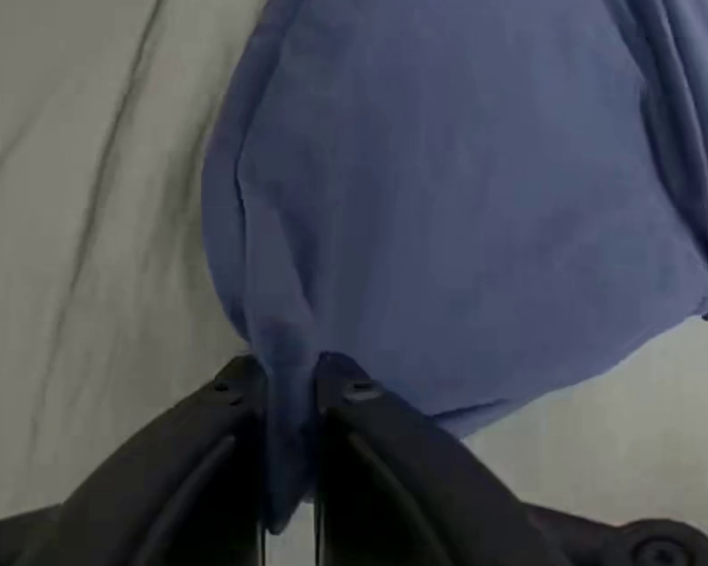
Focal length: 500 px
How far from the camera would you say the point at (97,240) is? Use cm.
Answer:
The estimated depth of the point at (97,240) from the camera is 12 centimetres.
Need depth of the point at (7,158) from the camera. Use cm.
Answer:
The z-distance from the camera to the point at (7,158) is 11 centimetres.
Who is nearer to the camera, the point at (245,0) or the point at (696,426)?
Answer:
In this photo, of the point at (245,0) and the point at (696,426), the one closer to the camera is the point at (245,0).
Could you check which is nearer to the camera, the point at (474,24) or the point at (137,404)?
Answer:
In the comparison between the point at (474,24) and the point at (137,404), the closer to the camera is the point at (137,404).
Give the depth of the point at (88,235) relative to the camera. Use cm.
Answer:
The point at (88,235) appears at a camera distance of 12 centimetres.
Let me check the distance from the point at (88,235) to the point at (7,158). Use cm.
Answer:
The straight-line distance between the point at (88,235) and the point at (7,158) is 3 centimetres.
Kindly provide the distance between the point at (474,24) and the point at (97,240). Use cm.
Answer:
Measured in 3D, the distance from the point at (474,24) to the point at (97,240) is 16 centimetres.
